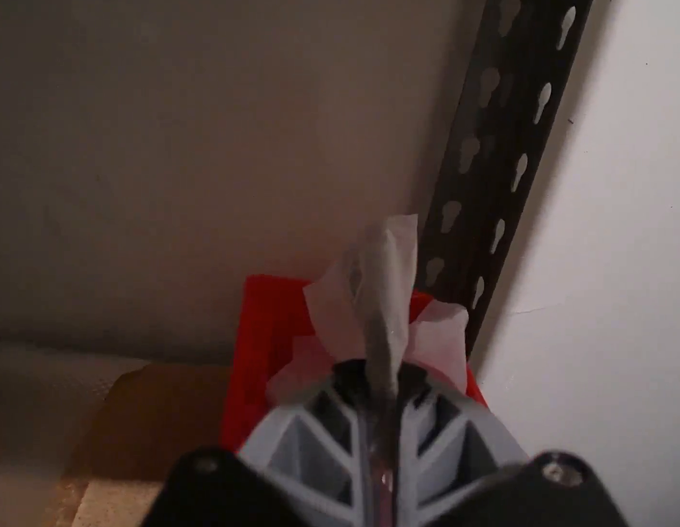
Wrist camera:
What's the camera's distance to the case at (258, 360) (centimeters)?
19.5

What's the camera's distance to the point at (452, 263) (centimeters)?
28.4

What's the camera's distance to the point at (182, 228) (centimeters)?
26.9

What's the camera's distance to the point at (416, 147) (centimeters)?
26.4

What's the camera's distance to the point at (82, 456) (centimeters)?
21.6

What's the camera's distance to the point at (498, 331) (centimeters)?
34.6

